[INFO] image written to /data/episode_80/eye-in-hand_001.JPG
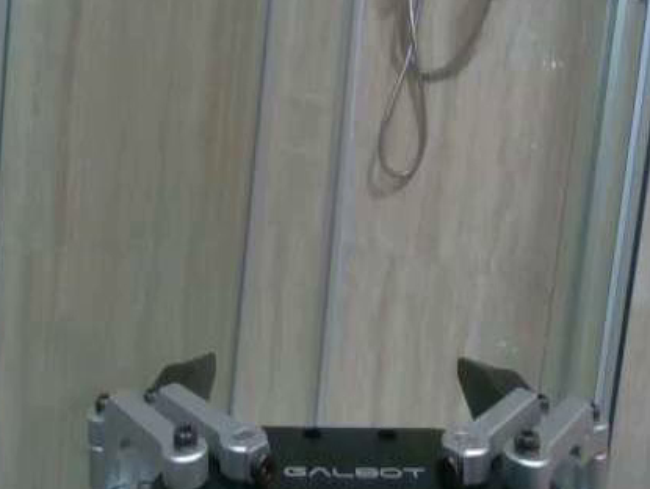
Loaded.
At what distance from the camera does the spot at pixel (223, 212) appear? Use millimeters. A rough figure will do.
1022
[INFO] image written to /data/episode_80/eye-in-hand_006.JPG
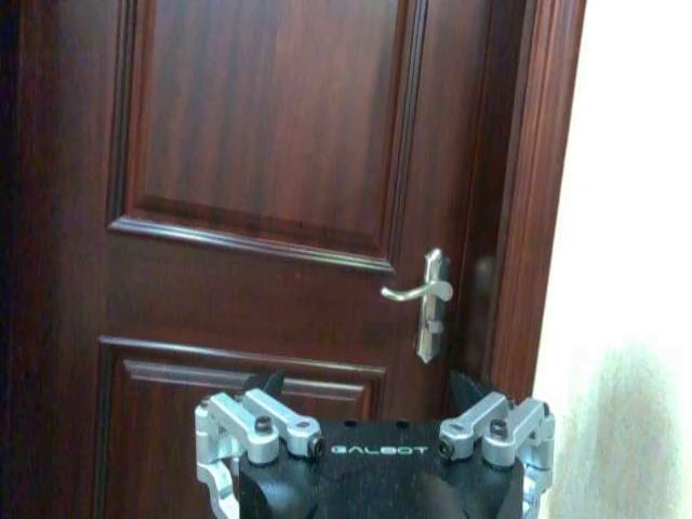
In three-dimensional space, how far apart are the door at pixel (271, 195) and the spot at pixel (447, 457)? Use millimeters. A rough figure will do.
461
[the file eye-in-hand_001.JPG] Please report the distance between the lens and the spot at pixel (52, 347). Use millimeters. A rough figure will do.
674
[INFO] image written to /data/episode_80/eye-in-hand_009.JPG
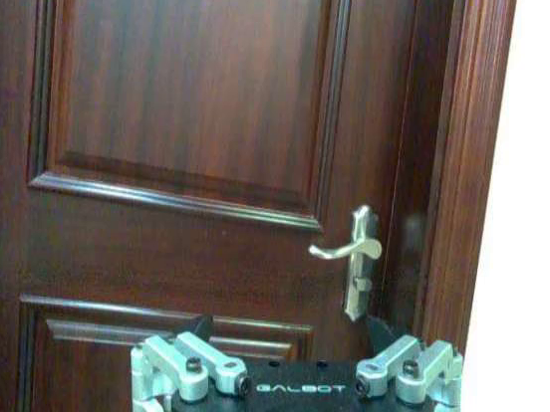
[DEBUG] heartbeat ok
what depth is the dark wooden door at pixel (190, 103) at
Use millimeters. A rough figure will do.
486
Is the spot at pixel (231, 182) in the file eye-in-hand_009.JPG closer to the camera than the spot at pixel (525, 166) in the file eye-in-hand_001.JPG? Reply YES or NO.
YES
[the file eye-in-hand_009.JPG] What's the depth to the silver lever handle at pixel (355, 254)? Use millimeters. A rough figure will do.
514
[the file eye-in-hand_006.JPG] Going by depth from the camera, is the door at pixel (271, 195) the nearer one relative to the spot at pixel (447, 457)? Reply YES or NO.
NO
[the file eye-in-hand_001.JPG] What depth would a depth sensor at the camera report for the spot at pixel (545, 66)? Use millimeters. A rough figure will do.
1146
